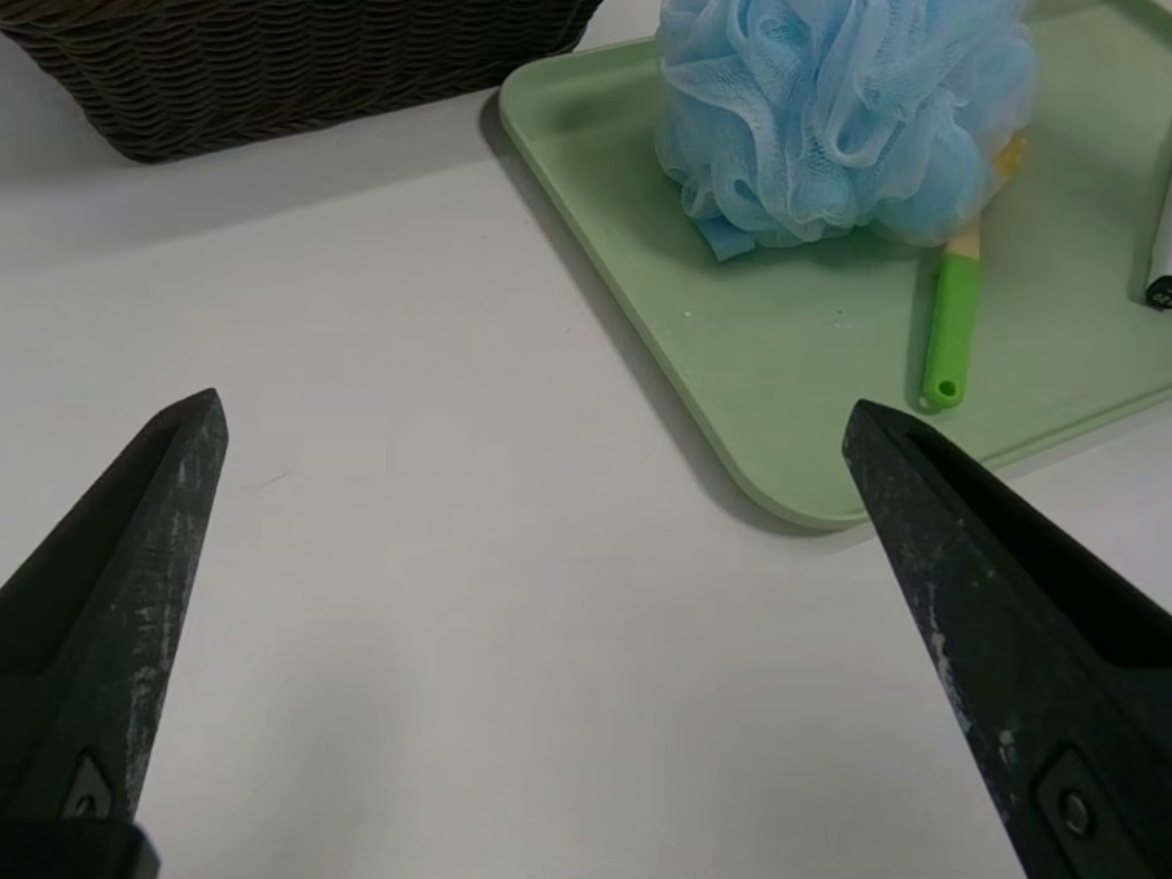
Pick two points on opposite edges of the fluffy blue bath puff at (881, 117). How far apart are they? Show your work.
Real size ~ 13.6 cm
Edges: (666, 117), (1030, 117)
Size in pixels = 1030 - 666 = 364 px
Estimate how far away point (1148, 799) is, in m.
0.07
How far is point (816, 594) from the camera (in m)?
0.27
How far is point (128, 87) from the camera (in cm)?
32.8
